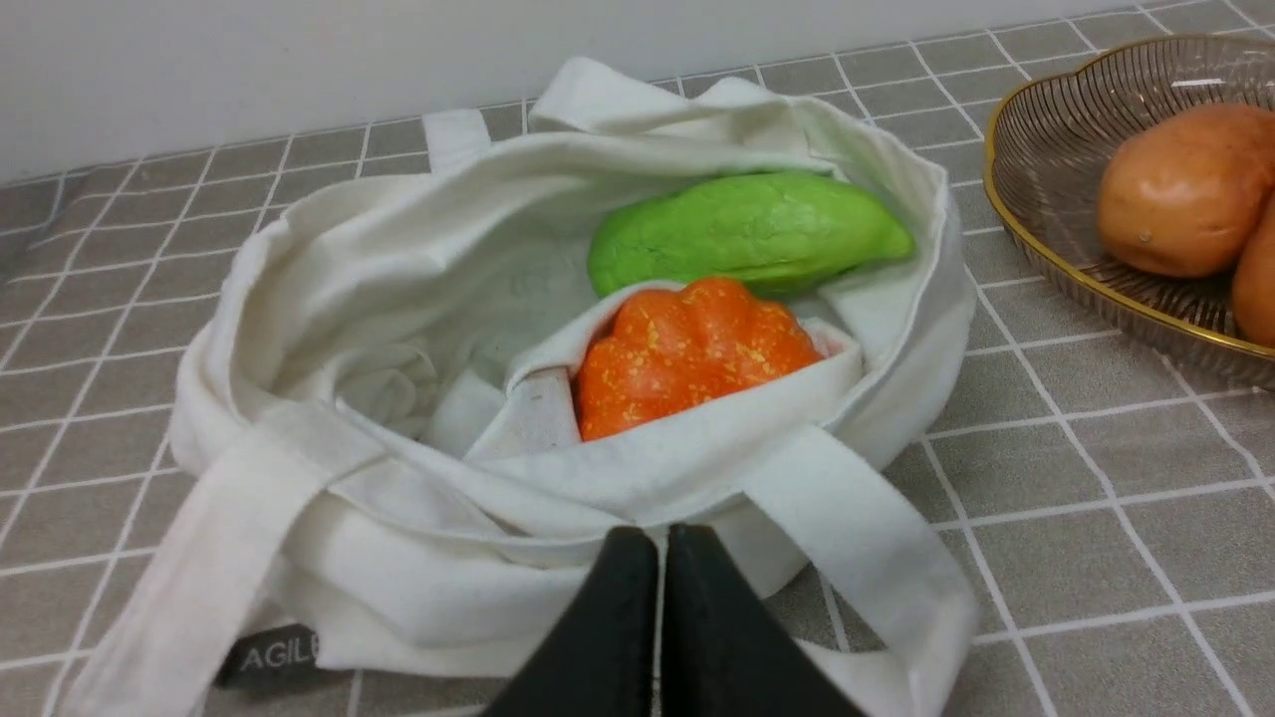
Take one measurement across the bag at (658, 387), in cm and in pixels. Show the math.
Actual span ~ 21.2 cm
Edges: (176, 387), (951, 387)
Apparent span = 951 - 176 = 775 px
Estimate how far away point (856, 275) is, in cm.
29.4
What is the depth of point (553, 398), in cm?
25.4
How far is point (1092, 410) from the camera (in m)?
0.316
